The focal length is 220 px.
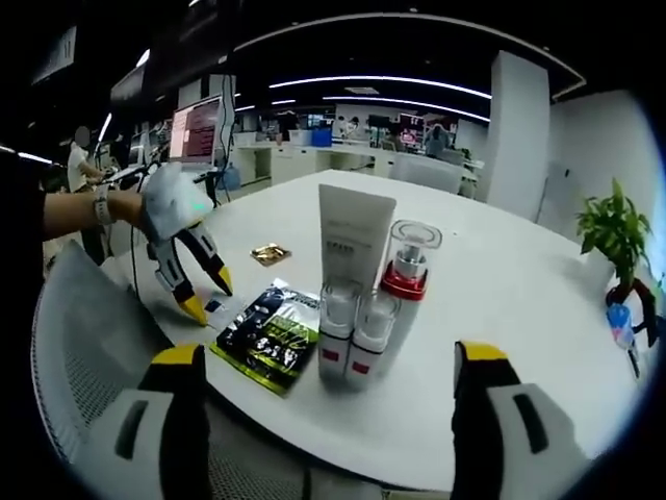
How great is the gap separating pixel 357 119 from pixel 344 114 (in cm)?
36.5

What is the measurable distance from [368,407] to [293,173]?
3.010 m

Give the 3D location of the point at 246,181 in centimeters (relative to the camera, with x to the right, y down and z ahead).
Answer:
(-142.7, -114.7, 339.4)

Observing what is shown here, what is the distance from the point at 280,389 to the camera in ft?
0.625

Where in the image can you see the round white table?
(520,281)

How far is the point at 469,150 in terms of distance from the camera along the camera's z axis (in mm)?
3928

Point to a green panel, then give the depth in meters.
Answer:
(270, 335), 0.251 meters

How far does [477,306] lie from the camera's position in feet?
0.992

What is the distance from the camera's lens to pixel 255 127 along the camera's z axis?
4787mm

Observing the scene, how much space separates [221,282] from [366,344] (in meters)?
0.239

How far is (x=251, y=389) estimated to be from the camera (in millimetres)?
187

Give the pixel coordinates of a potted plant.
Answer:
(612, 230)

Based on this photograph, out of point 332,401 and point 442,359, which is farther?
point 442,359

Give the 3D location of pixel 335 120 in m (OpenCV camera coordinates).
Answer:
(0.130, -3.357, 4.995)

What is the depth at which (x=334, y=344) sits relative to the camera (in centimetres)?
17.1

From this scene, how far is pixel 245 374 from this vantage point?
20.1 centimetres

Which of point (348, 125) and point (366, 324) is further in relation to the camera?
point (348, 125)

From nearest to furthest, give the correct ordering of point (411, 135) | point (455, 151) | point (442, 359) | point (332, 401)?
point (332, 401)
point (442, 359)
point (455, 151)
point (411, 135)

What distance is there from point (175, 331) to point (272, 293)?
0.162 metres

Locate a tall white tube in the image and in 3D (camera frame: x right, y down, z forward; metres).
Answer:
(354,242), at (0.018, -0.006, 0.162)

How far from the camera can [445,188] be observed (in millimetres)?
1082

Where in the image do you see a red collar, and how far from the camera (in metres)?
(404, 286), 0.154 metres
